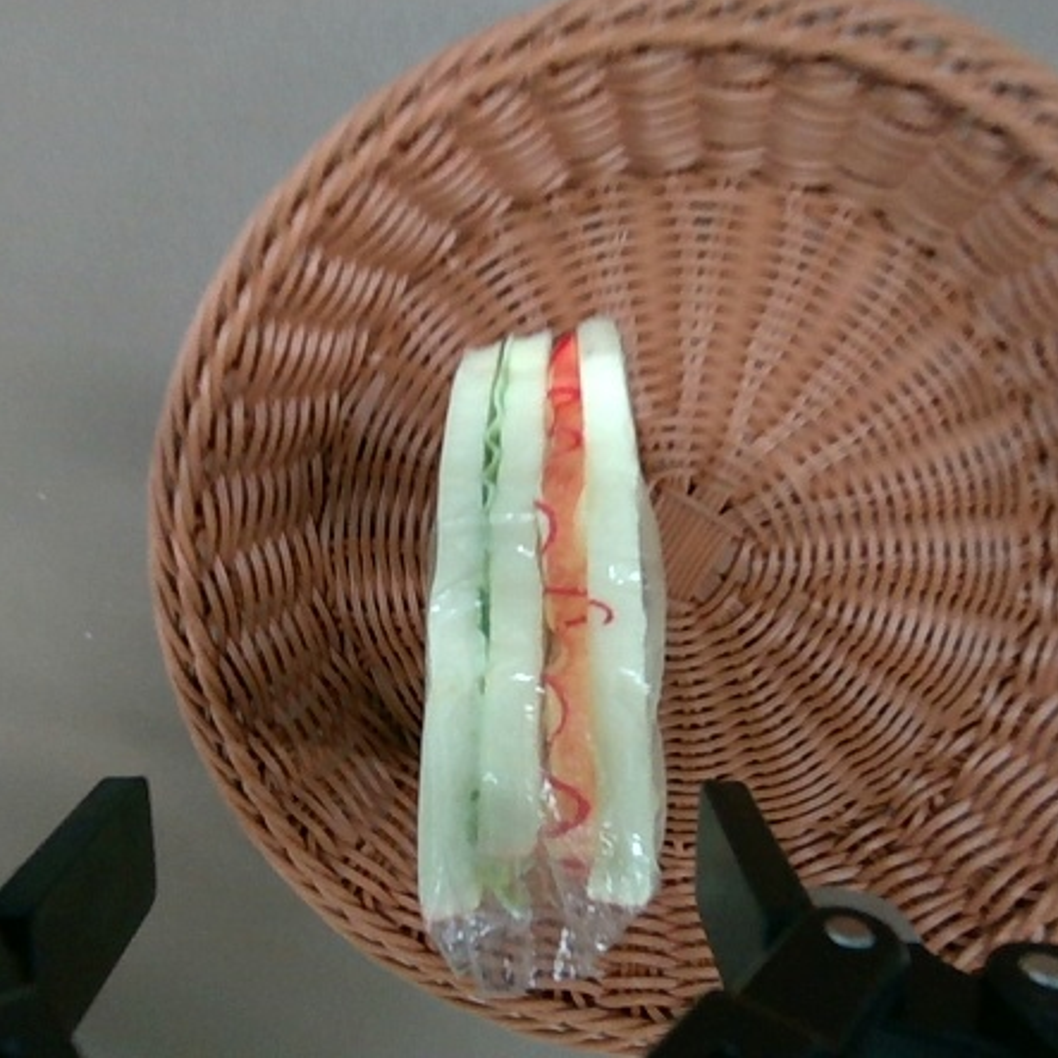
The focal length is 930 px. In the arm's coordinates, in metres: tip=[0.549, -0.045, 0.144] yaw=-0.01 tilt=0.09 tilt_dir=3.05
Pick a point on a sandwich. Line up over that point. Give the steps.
Sandwich: at (540, 674)
Where the gripper would land: (456, 717)
Offset right in the image ≈ 0.018 m
Offset up in the image ≈ 0.008 m
Image right, in the arm's axes = (cos(yaw), sin(yaw)) = (cos(-0.01), sin(-0.01)) = (1.000, -0.010)
Image up, in the arm's axes = (-sin(yaw), cos(yaw)) = (0.010, 1.000)
Move = offset right * image right + offset up * image up = 0.018 * (1.000, -0.010) + 0.008 * (0.010, 1.000) = (0.018, 0.008) m
Goal = tip + move = (0.549, -0.045) + (0.018, 0.008) = (0.567, -0.037) m
Length of the move = sqrt(0.018^2 + 0.008^2) = 0.01970 m
Already lined up (within 0.02 m)? 0.01970 < 0.02, so yes
